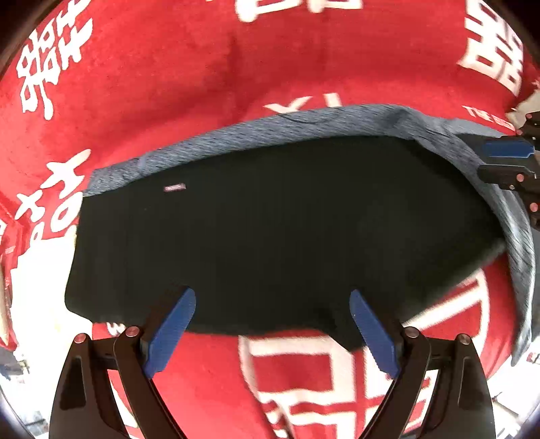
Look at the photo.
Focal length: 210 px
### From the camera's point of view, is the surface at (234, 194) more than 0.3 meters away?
No.

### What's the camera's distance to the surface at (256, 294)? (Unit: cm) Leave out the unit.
19.0

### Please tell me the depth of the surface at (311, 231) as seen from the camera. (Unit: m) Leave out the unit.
0.197

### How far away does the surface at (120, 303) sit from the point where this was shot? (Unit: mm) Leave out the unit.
207

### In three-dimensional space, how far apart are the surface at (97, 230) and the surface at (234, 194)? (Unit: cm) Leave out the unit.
23.8

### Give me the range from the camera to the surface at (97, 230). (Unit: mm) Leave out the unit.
243

